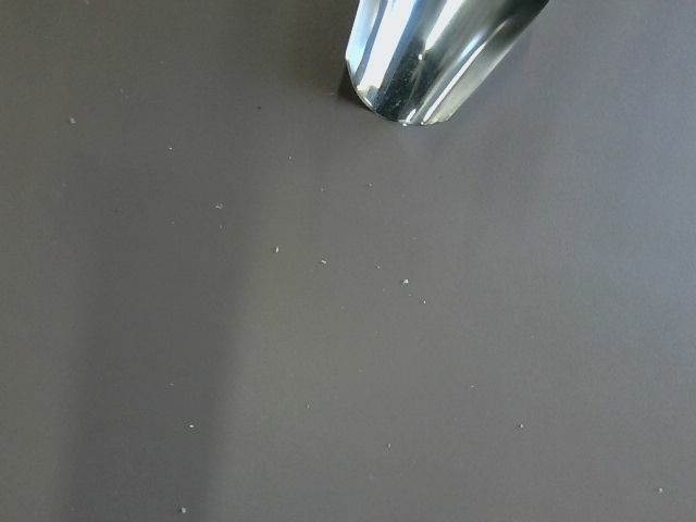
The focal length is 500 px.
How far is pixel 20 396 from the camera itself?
11.98 inches

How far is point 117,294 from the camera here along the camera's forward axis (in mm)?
301

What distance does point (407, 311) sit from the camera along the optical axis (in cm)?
31.1

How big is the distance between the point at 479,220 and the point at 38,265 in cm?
26.4

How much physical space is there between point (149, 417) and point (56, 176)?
0.505 feet

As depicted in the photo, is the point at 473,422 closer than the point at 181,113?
No

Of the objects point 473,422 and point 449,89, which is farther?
point 473,422

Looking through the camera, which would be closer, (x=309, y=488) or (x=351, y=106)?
(x=351, y=106)

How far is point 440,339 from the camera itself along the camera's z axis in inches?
12.35

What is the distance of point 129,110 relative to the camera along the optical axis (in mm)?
290

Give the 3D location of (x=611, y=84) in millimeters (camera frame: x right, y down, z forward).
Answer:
(158, -105, 302)

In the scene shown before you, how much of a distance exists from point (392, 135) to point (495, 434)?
0.199m

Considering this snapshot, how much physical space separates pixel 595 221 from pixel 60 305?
0.328 m

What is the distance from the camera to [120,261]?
0.299 metres

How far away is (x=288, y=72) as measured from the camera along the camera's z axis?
292 millimetres

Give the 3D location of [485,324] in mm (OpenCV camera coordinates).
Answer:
(85, 41, 314)

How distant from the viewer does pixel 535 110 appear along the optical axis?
0.301 m

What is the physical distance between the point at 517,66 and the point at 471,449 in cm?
23.8

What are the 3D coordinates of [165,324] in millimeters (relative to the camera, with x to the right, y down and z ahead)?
(-111, 39, 304)

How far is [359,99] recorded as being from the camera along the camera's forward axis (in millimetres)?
296

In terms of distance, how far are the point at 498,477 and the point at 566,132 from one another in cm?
22.2
